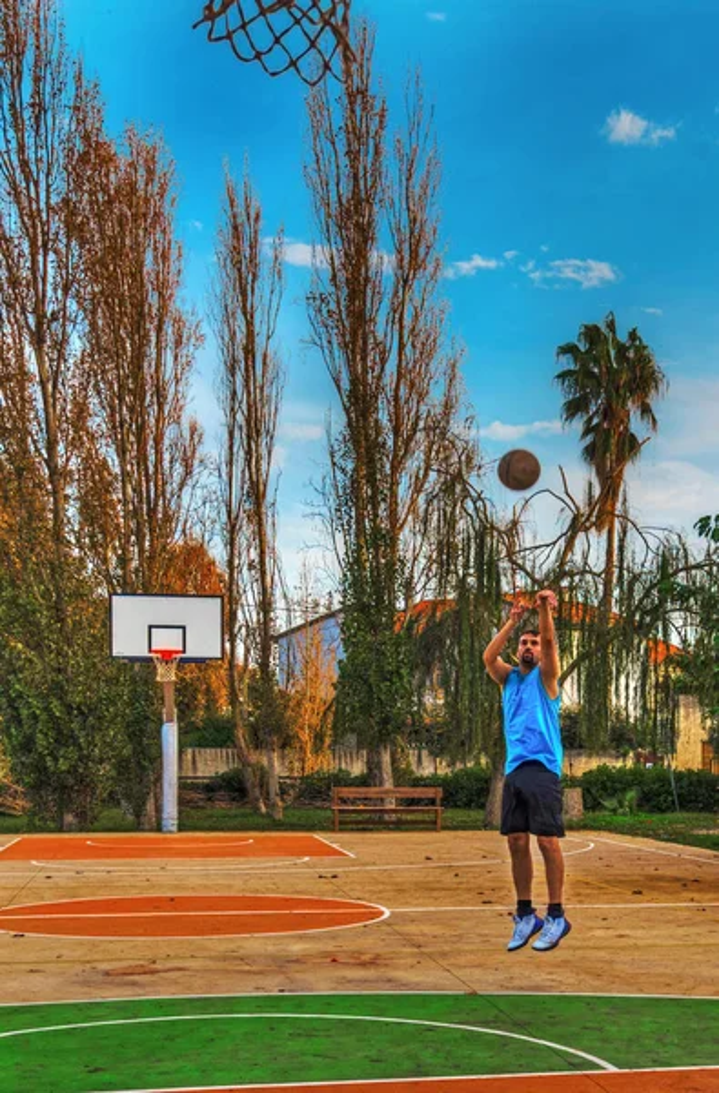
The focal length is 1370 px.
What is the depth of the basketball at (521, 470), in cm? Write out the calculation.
Opposite edges: (496, 470), (541, 470)
Physical size: about 31.1 cm
Size in pixels = 541 - 496 = 45 px
Distance = focal length * physical size / size in pixels = 1370 * 31.1 / 45 = 946.8 cm
